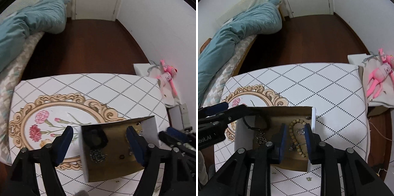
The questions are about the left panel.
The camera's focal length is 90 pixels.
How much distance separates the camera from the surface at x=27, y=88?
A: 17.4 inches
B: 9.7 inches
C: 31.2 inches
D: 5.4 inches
B
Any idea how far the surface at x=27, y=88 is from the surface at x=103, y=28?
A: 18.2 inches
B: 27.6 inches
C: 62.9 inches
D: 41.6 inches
C
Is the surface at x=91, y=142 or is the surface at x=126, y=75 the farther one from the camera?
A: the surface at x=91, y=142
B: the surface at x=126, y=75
B
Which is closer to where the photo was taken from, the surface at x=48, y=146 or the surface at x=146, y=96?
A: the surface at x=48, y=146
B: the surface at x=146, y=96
A
